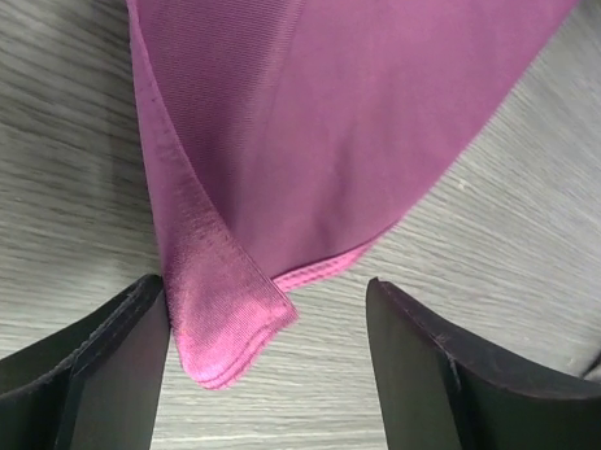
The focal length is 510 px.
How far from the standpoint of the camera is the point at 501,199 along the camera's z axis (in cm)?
26.8

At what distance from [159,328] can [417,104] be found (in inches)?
5.11

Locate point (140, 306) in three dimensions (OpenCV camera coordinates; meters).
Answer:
(-0.038, 0.020, 0.120)

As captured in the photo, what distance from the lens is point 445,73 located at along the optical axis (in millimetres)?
202

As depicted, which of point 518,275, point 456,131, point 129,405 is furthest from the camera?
point 518,275

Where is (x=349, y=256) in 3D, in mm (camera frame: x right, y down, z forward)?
(20, 13, 214)

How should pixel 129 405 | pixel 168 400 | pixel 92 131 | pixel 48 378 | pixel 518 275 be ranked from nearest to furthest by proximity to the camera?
pixel 48 378 → pixel 129 405 → pixel 92 131 → pixel 168 400 → pixel 518 275

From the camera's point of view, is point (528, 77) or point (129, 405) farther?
point (528, 77)

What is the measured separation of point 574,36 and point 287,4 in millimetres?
164

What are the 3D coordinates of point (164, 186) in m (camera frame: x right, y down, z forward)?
(-0.039, -0.011, 0.143)

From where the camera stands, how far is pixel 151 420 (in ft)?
0.414

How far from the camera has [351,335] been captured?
241 millimetres

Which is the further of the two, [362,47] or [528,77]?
[528,77]

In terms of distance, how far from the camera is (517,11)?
0.208 metres

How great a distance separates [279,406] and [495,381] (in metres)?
0.176

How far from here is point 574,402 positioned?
4.9 cm

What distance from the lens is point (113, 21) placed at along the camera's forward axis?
0.417 ft

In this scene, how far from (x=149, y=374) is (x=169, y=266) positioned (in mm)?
35

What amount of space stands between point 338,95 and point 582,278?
0.288 m

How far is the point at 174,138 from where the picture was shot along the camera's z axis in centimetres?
14.1

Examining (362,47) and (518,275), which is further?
(518,275)

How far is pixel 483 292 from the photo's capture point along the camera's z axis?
29.9cm

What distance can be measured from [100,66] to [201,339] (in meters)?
0.087
